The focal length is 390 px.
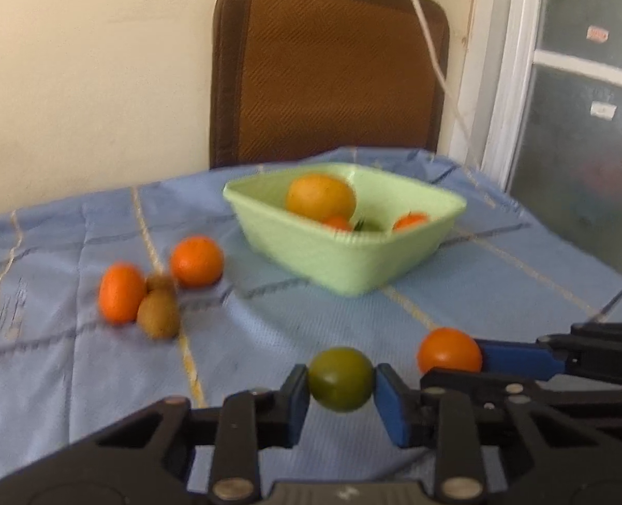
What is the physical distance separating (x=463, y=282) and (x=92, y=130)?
0.436 m

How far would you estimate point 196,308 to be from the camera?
0.256 meters

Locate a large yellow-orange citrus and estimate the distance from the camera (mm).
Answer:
[321,198], 332 mm

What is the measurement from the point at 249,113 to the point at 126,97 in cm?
15.8

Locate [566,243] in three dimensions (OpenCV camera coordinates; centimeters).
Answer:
(32.2, -1.8, 41.3)

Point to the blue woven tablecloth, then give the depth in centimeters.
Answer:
(54, 394), 17.2 centimeters

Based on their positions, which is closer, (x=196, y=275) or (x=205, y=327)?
(x=205, y=327)

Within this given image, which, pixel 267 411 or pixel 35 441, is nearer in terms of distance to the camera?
pixel 267 411

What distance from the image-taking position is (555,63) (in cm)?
45.3

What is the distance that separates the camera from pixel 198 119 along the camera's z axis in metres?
0.452

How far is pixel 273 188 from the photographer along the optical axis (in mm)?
379

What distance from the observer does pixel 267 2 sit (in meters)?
0.390

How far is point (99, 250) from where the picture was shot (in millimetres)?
330

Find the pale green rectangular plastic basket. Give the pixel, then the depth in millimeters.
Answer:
[338,260], 262 millimeters

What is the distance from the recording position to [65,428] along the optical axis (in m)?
0.154

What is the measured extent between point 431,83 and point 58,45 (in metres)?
0.543

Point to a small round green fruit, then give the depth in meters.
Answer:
(341, 379), 0.142 meters

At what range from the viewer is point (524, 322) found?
26.0cm

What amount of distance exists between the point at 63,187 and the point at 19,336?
0.257 meters

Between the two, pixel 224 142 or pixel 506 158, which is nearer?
pixel 224 142

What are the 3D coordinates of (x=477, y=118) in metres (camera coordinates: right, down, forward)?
(0.288, -0.243, 0.608)
